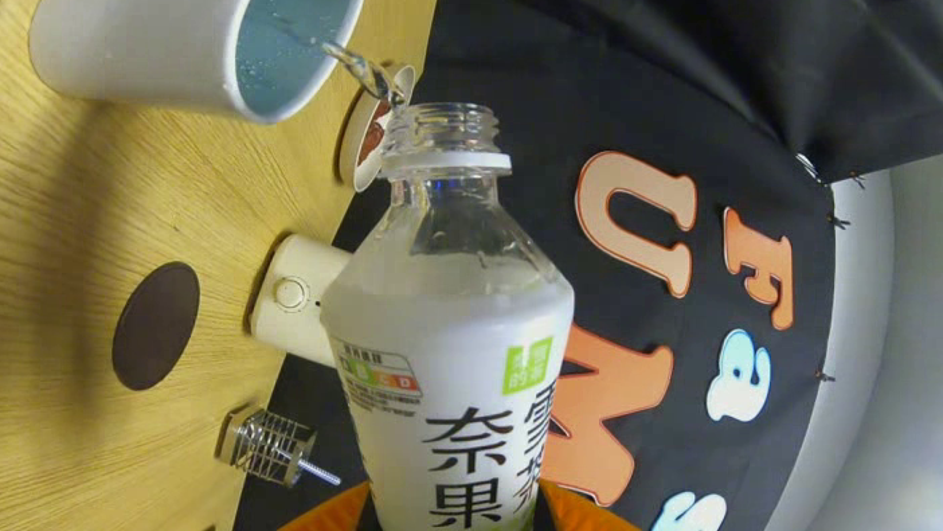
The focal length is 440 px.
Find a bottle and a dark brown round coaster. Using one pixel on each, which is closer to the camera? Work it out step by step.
Bottle: pixel (452, 295), depth ≈ 7.9 cm
Dark brown round coaster: pixel (153, 332), depth ≈ 23.6 cm
Depths: 7.9 < 23.6
Closer to the camera: bottle
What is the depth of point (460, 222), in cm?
8.8
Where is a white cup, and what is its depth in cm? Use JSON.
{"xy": [176, 19], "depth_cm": 5.5}
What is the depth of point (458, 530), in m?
0.10
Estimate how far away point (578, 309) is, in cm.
74.2
